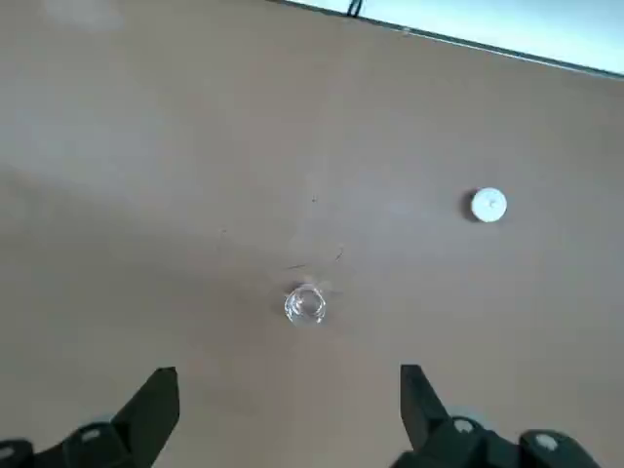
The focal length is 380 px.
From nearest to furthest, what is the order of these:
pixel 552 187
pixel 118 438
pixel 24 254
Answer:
pixel 118 438 → pixel 552 187 → pixel 24 254

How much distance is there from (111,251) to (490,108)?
0.672 meters

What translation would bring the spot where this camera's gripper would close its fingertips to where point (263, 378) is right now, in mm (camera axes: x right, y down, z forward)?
(-74, 185, 475)

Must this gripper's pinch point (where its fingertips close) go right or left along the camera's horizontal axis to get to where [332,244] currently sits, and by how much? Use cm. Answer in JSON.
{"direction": "right", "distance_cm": 4.1}

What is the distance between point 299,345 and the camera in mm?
627

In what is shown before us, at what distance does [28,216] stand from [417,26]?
73.1 centimetres

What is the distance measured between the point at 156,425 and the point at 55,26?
774mm

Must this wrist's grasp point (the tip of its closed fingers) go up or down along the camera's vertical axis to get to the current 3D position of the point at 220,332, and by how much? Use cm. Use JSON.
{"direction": "down", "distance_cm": 10.9}

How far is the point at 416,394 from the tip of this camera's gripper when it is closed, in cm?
5.7

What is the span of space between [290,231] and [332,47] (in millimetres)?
312

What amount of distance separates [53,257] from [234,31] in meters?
0.496

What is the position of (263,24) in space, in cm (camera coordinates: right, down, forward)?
(-8.3, -35.2, 62.6)

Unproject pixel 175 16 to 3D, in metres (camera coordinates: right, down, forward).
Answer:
(-0.234, -0.371, 0.632)

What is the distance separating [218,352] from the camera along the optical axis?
2.083 ft

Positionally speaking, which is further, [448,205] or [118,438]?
[448,205]

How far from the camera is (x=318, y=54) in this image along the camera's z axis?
2.035 feet

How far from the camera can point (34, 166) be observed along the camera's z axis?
2.121 ft

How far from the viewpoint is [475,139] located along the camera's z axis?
604 mm

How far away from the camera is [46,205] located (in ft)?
2.121

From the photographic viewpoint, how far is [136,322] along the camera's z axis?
641mm

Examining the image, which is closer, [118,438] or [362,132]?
[118,438]

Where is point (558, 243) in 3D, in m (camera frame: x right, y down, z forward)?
(0.391, 0.012, 0.599)

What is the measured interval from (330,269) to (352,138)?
21.8cm

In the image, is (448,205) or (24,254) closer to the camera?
(448,205)

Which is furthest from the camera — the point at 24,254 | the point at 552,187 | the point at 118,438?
the point at 24,254

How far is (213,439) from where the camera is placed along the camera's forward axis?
0.636 m

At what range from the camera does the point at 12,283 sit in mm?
651
